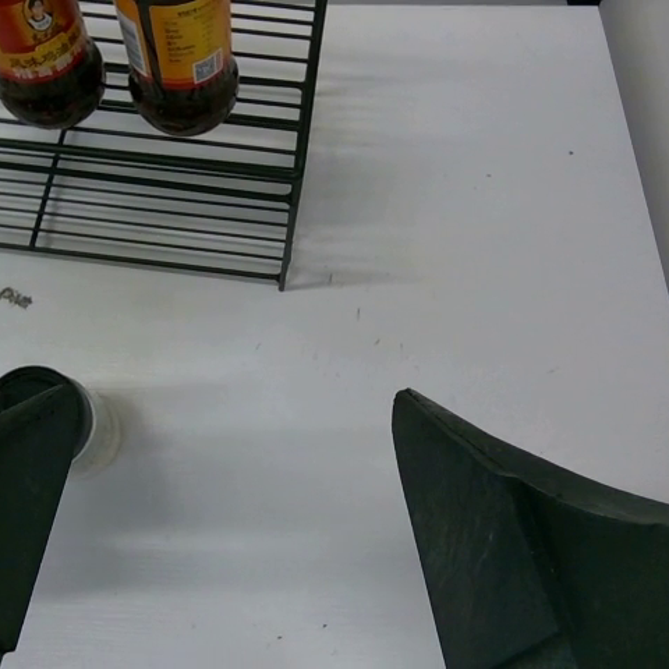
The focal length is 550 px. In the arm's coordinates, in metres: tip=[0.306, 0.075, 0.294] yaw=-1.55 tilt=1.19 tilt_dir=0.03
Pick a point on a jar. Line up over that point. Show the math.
Jar: at (38, 49)
Spot straight below the gripper: (253, 470)
Gap right in the image ~ -0.106 m
Gap up in the image ~ 0.194 m
Image right, in the arm's axes = (cos(yaw), sin(yaw)) = (cos(-1.55), sin(-1.55)) = (0.021, -1.000)
Image up, in the arm's axes = (-sin(yaw), cos(yaw)) = (1.000, 0.021)
Move = gap right * image right + gap up * image up = -0.106 * (0.021, -1.000) + 0.194 * (1.000, 0.021) = (0.192, 0.110) m
Target = tip + move = (0.306, 0.075) + (0.192, 0.110) = (0.498, 0.185) m
Distance to move = sqrt(0.192**2 + 0.110**2) = 0.221 m
Lined up before the move (within 0.02 m)? 0.221 >= 0.02, so no
